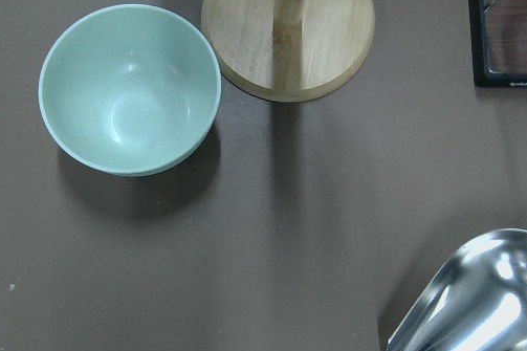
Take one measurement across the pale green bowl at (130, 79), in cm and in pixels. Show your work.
True size ≈ 13.3 cm
Edges: (39, 90), (220, 90)
Size in the image = 220 − 39 = 181 px
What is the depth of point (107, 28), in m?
0.376
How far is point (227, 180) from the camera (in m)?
0.403
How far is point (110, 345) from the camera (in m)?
0.381
